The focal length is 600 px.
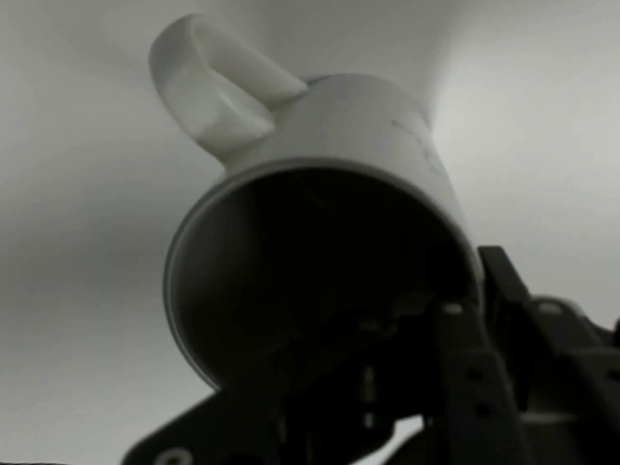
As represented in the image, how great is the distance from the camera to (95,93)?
26.6cm

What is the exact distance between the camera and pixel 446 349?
0.11 m

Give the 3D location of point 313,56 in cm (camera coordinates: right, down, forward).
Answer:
(0.2, -7.2, 24.3)

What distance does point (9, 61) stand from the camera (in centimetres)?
26.3

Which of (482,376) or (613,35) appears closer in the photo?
(482,376)

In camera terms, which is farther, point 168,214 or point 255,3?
point 168,214

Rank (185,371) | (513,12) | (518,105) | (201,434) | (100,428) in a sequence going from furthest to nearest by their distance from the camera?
(100,428) > (185,371) > (518,105) > (513,12) > (201,434)

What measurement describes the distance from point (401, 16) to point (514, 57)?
1.93 inches

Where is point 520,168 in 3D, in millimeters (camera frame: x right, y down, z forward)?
(95, -29, 262)

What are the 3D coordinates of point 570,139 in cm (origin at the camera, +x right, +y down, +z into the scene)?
(11.3, -4.1, 25.0)

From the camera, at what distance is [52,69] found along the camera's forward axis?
0.860 ft

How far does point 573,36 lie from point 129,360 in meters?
0.30

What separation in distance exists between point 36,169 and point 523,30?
0.751 ft

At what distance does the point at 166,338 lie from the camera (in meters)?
0.35

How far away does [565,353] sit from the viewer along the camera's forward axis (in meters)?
0.10

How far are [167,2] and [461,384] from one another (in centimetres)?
20.1

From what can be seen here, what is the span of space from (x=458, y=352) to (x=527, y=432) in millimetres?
18

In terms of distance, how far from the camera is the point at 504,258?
0.501 feet

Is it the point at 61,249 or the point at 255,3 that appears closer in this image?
the point at 255,3

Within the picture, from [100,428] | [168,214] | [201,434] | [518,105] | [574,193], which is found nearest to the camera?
[201,434]

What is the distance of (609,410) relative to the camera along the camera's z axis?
0.09 m

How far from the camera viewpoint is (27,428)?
16.81 inches
